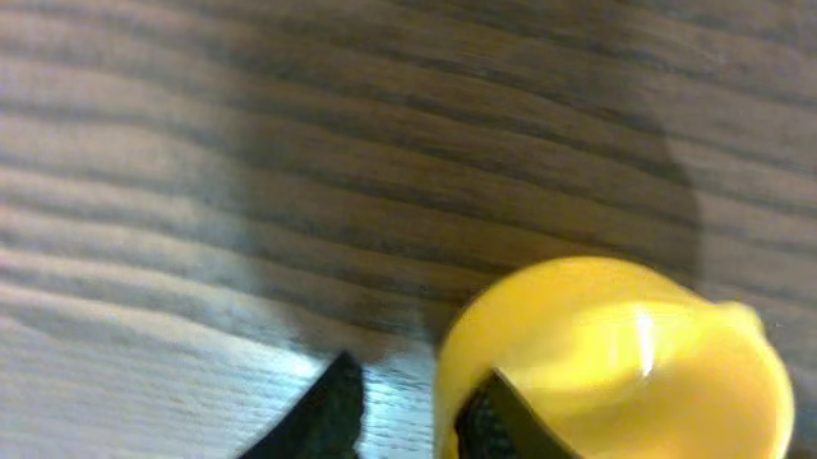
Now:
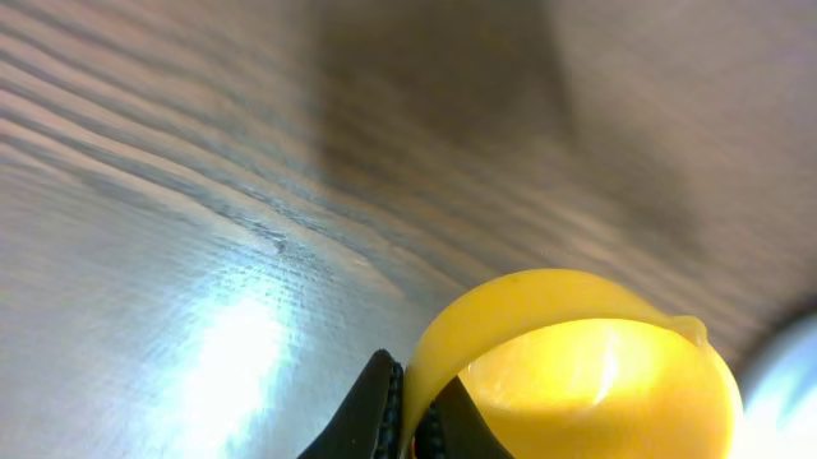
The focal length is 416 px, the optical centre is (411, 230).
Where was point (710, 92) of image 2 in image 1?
out of view
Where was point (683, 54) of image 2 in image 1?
out of view
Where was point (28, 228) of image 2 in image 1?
out of view
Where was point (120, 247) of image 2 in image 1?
[111, 402]
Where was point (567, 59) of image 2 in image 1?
out of view
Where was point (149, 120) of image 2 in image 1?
[85, 208]
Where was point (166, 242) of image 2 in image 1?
[170, 385]
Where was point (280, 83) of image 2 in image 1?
[271, 90]
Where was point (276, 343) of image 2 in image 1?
out of view
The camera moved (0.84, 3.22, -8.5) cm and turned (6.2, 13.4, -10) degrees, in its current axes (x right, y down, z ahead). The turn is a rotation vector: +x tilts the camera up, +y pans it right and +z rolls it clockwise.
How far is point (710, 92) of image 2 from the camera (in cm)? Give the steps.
Same point in image 1: out of view, so can't triangulate
Depth by eye ≈ 20.3 cm
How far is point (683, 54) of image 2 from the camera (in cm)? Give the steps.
Same point in image 1: out of view, so can't triangulate
Depth by eye ≈ 19.6 cm
